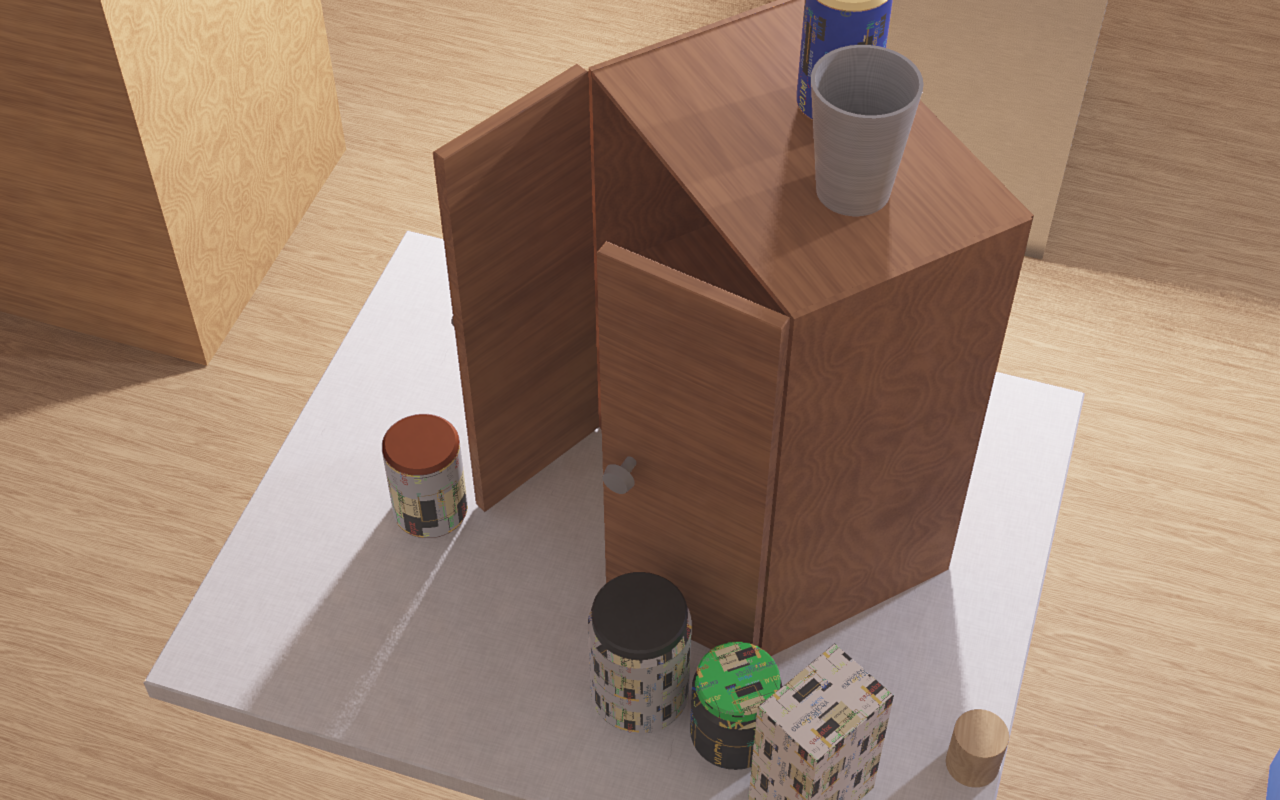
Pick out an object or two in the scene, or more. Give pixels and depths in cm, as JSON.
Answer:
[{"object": "cup", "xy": [856, 140], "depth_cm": 126.2}, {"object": "can", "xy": [425, 475], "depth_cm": 163.5}]

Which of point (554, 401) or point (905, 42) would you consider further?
point (905, 42)

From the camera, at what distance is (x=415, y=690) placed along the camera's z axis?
1609 mm

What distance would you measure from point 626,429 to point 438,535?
336 mm

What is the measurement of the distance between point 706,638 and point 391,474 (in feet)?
1.091

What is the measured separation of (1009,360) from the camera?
269.0 centimetres

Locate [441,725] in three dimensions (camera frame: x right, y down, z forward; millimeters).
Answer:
(-179, 294, 1586)

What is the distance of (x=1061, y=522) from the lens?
2496 millimetres

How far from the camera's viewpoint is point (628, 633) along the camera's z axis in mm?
1485

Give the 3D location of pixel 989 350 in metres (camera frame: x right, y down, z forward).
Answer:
(0.286, -0.040, 1.436)

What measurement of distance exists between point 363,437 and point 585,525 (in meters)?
0.255

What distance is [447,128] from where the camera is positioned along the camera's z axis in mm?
3028

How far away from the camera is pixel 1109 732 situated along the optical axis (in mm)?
2282

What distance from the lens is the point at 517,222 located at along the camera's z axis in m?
1.492

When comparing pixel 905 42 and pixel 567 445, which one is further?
pixel 905 42

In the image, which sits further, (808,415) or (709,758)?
(709,758)

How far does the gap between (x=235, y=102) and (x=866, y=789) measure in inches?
59.28

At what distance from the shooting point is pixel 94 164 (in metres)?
2.397
